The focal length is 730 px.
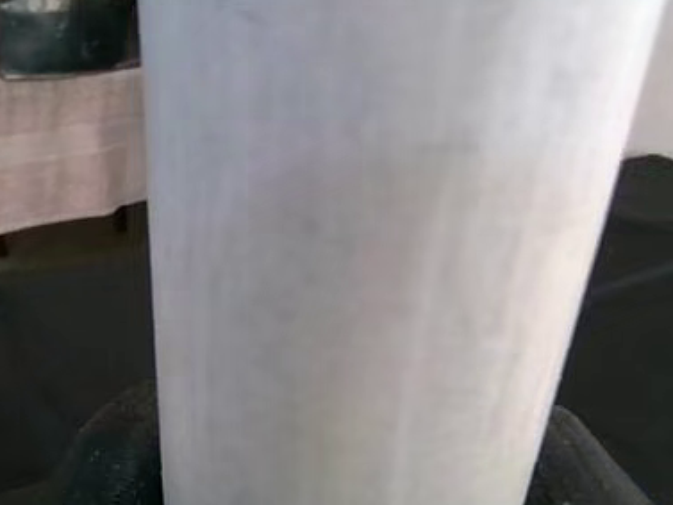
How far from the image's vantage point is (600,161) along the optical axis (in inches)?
2.23

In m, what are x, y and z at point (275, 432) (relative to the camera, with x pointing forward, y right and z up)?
(0.055, -0.005, -0.014)

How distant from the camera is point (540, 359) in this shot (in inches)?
2.29

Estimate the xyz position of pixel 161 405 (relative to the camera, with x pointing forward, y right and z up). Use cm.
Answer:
(6.2, -1.5, -1.4)

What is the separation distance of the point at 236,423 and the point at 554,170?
0.03 meters

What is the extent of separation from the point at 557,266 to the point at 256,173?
0.078ft

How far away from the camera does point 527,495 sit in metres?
0.07

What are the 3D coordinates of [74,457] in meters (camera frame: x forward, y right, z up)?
(0.069, -0.026, -0.021)

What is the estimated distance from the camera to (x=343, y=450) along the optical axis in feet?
0.18

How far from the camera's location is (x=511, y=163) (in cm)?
5.3

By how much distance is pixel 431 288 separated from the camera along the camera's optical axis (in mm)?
53

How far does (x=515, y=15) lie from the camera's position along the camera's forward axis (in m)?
0.05

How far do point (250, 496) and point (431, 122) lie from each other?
1.26 inches

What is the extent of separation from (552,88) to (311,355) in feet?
0.08

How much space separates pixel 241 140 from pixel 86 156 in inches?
41.38

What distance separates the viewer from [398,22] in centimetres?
5.0

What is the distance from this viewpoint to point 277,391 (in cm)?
5.4
